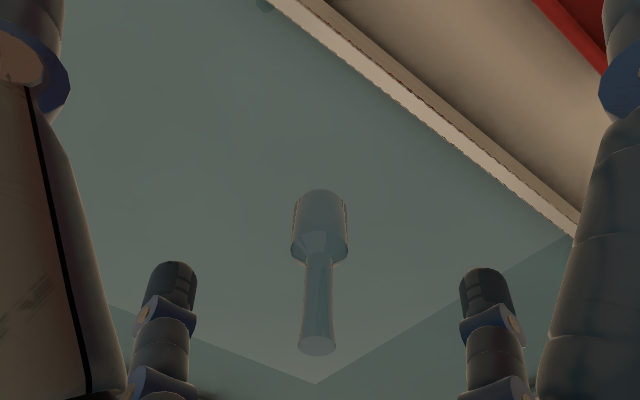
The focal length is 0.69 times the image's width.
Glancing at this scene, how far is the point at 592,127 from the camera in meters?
0.35

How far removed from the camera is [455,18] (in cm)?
29.5

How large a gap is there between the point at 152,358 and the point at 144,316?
2.3cm

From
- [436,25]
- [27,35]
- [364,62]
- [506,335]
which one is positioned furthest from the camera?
[436,25]

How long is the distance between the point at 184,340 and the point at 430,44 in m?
0.25

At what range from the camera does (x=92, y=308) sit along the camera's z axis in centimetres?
5.1

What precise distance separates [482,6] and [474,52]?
0.03m

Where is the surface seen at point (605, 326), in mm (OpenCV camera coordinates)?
(29, 13, 46)

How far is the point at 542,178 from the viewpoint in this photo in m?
0.38

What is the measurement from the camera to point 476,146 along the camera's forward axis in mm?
310

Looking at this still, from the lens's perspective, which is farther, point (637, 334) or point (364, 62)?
point (364, 62)

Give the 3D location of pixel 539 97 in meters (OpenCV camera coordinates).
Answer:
(0.163, -0.076, 0.332)

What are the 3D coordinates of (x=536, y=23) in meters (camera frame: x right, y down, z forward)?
(0.144, -0.117, 0.296)

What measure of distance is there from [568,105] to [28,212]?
1.205 feet

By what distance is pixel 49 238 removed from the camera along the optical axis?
0.05m

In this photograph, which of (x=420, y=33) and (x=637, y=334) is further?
(x=420, y=33)

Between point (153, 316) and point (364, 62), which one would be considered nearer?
point (153, 316)

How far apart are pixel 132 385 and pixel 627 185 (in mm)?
128

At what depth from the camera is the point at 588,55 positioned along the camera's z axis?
260 millimetres

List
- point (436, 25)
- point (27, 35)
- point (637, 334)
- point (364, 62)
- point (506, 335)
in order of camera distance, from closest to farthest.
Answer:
point (637, 334) → point (27, 35) → point (506, 335) → point (364, 62) → point (436, 25)

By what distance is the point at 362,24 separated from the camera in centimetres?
29.9

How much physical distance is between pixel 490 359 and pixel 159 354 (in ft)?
0.33

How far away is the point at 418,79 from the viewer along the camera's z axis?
0.31 meters
